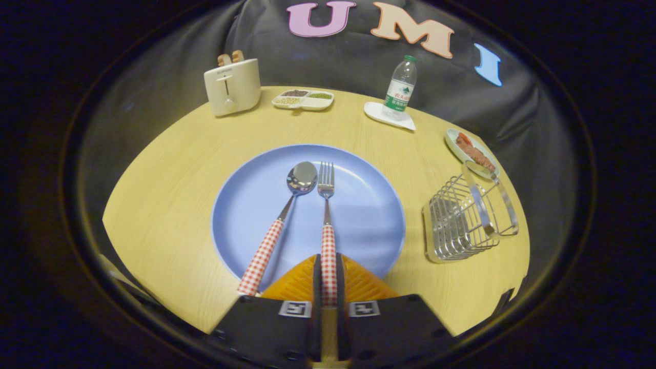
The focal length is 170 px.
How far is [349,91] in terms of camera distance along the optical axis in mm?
574

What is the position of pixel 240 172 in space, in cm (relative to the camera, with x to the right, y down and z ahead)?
(-11.9, -2.7, 19.5)

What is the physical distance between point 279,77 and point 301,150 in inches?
24.51

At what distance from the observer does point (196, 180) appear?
0.218 meters

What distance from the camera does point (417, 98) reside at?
20.36 inches

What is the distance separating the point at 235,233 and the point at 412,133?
44.3cm

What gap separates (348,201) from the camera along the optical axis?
215 mm

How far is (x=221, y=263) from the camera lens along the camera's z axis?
6.01 inches

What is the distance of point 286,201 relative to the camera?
205mm

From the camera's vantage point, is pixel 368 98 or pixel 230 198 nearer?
pixel 230 198

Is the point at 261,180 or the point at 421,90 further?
the point at 421,90

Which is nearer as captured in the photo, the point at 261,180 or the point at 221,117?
the point at 261,180

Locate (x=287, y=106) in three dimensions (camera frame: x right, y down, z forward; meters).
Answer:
(-0.112, -0.246, 0.366)

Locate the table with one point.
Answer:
(169, 180)

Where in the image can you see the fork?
[327, 216]

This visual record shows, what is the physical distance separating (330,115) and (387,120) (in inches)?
5.71

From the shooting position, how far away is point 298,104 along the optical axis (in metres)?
0.363

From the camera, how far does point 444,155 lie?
336 mm

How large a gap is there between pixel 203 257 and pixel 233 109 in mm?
394

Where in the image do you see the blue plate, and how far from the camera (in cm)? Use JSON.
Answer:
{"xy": [369, 205], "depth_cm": 21.2}
